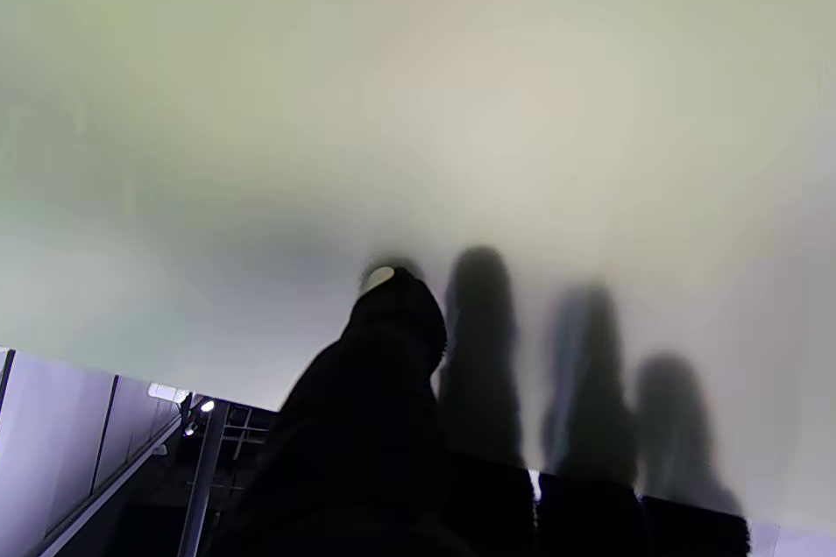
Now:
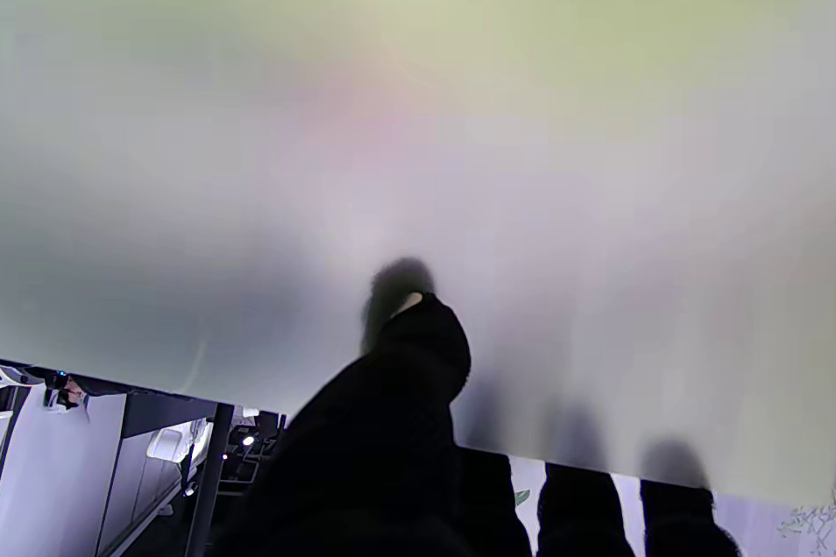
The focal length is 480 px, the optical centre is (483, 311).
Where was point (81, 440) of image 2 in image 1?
[78, 376]
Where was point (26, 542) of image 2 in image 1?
[25, 473]
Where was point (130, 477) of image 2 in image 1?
[126, 416]
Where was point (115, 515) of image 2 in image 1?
[111, 451]
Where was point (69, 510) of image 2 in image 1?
[67, 444]
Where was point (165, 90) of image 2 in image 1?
[310, 15]
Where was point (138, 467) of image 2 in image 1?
[134, 407]
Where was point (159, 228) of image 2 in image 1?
[294, 147]
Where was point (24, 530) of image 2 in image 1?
[23, 461]
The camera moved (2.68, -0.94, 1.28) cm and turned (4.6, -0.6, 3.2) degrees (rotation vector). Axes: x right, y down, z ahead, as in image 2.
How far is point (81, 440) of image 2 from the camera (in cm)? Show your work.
Same point in image 1: (78, 376)
Lens distortion: small
With the camera's turn undone = (78, 376) rotated by (-4.6, 0.6, -3.2) degrees = (85, 438)
Disparity in x = 85 − 81 = 4 px, too small to triangulate
Depth ≈ 361.0 cm
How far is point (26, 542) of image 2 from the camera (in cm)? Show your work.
Same point in image 1: (25, 473)
Lens distortion: too large to triangulate
Depth ≈ 310.9 cm
